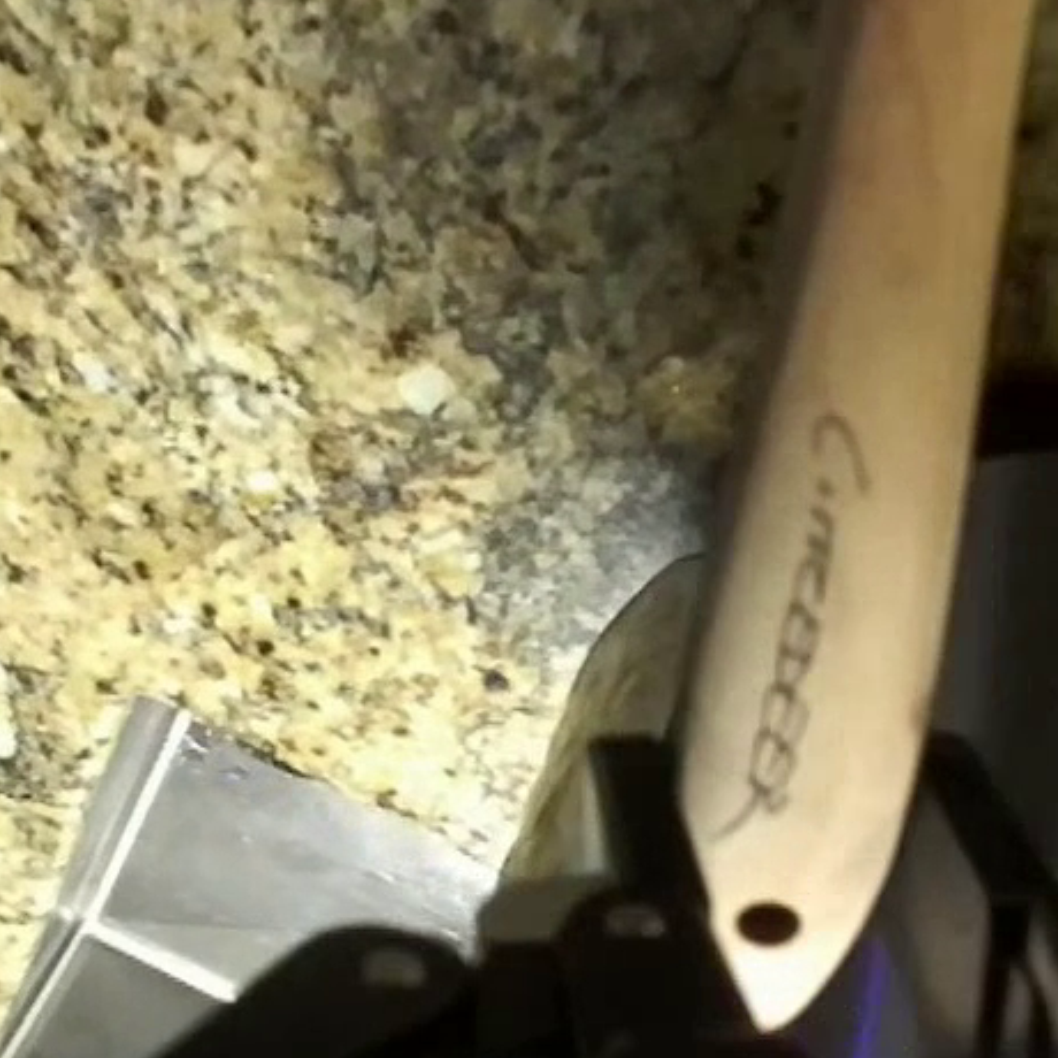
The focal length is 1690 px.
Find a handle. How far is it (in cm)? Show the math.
Location: (817, 654)
Edges: (758, 416), (970, 459)
Span in pixels = √((970 − 758)² + (459 − 416)²) = 216 px
Actual span ≈ 1.9 cm
Distance from the camera = focal length × actual span ÷ span in pixels = 1690 × 1.9 ÷ 216 = 14.9 cm
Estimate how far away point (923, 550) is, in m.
0.148
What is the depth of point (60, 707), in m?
0.571
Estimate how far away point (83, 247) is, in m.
0.406
